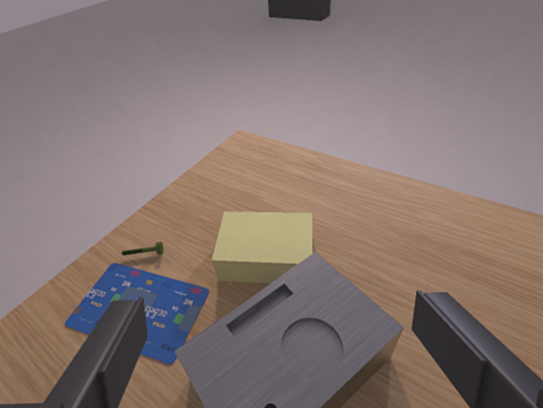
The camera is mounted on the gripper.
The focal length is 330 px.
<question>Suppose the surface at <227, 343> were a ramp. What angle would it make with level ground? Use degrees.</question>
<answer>Approx. 0 deg</answer>
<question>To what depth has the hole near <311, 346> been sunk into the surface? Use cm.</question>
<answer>Approx. 0.3 cm</answer>
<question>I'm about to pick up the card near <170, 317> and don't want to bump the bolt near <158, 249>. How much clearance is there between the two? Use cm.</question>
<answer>Approx. 0.7 cm</answer>
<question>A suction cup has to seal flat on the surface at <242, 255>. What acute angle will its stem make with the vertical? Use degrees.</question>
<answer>Approx. 0 deg</answer>
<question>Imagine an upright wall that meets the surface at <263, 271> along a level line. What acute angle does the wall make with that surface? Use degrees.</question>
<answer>Approx. 0 deg</answer>
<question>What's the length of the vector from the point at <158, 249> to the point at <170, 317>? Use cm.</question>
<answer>Approx. 5.7 cm</answer>
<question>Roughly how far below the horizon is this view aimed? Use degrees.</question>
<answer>Approx. 43 deg</answer>
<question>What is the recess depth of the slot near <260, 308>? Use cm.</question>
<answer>Approx. 0.6 cm</answer>
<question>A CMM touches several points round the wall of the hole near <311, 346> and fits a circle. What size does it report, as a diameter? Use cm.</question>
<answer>Approx. 3.0 cm</answer>
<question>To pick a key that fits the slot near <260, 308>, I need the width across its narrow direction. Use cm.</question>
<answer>Approx. 0.8 cm</answer>
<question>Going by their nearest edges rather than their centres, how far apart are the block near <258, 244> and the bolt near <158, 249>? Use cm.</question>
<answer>Approx. 4.8 cm</answer>
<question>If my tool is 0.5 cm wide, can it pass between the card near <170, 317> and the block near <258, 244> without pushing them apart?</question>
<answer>Yes</answer>
